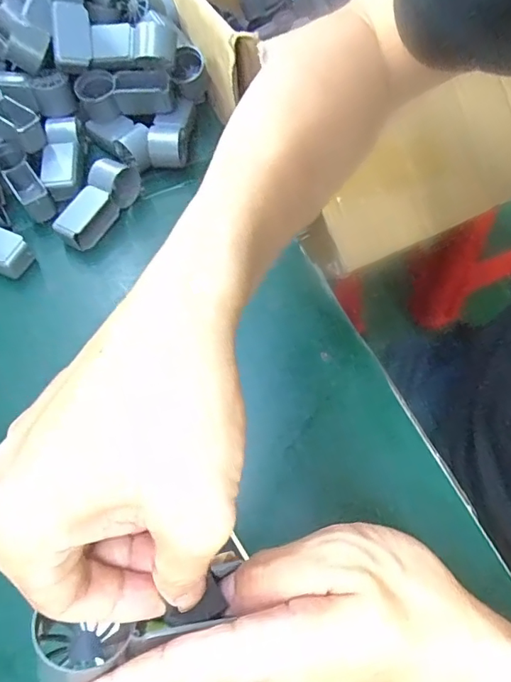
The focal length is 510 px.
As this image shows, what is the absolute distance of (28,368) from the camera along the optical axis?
0.41 m

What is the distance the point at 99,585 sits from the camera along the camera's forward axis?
0.629 feet

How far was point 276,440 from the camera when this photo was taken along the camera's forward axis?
0.37 metres

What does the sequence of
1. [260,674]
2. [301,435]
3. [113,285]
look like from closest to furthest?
[260,674]
[301,435]
[113,285]

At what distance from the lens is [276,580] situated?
0.681 feet

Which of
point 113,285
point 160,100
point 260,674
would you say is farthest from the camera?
point 160,100

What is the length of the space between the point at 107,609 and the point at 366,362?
26.0 centimetres

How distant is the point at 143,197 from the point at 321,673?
43.7cm

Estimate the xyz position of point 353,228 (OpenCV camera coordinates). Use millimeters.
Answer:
(93, -107, 483)

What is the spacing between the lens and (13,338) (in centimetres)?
43.1

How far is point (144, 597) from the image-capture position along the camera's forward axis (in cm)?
20.2

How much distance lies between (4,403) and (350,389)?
0.27 meters

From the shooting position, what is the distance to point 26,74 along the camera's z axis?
52.6 cm

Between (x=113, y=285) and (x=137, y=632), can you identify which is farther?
(x=113, y=285)

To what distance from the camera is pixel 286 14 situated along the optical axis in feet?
2.76

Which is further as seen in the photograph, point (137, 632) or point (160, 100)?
point (160, 100)

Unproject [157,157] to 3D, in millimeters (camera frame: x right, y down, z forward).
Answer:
(-98, -184, 507)

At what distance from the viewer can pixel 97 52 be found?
0.53 meters

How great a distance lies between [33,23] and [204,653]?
570 millimetres

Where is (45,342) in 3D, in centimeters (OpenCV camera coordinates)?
(-17.7, 0.1, 42.5)

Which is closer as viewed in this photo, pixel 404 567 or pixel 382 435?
pixel 404 567

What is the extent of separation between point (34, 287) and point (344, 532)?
0.37m

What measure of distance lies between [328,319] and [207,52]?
12.43 inches
